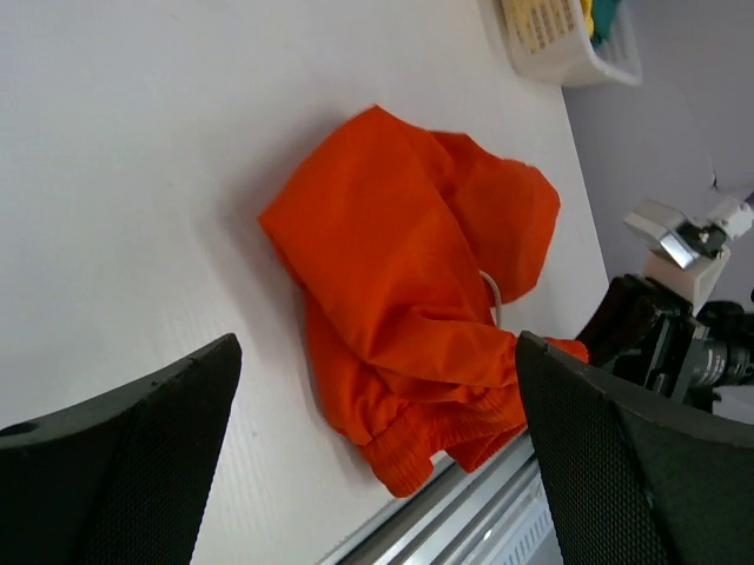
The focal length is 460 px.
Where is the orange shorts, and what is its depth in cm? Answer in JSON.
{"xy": [401, 294], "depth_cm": 30.6}
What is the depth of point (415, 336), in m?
0.289
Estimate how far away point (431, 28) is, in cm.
49.9
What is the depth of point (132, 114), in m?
0.260
